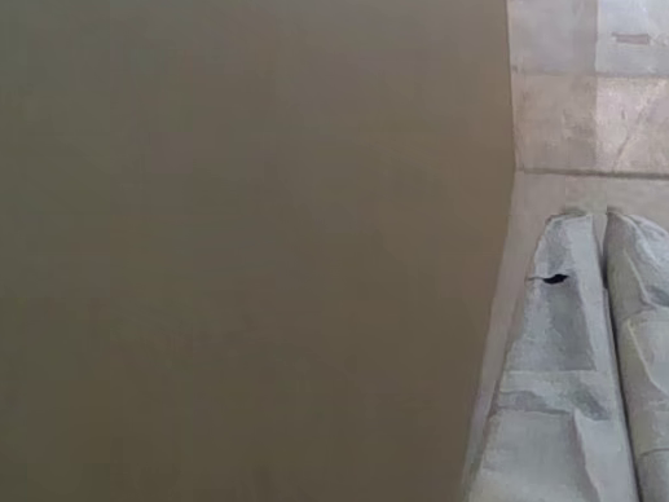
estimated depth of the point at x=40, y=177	21.8 cm
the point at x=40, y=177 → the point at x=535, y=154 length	103.3 cm
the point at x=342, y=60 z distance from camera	42.4 cm
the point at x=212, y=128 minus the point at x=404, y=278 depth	-26.6 cm
